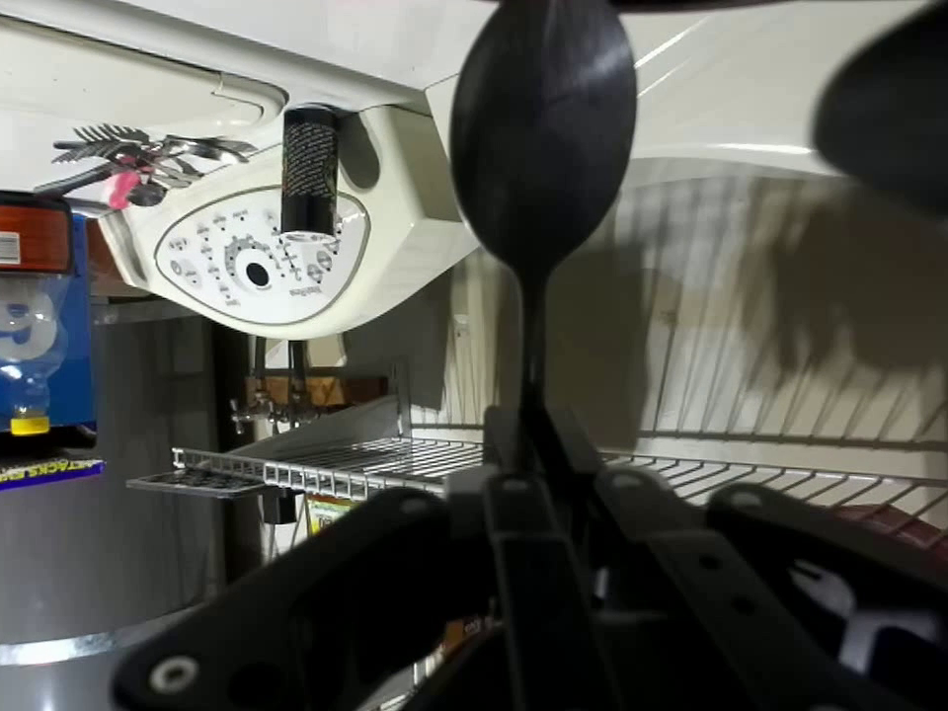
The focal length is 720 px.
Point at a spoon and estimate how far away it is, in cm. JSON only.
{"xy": [545, 90], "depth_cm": 15.2}
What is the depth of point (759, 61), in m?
0.343
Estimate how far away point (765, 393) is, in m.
0.686
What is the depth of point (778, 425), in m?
0.677
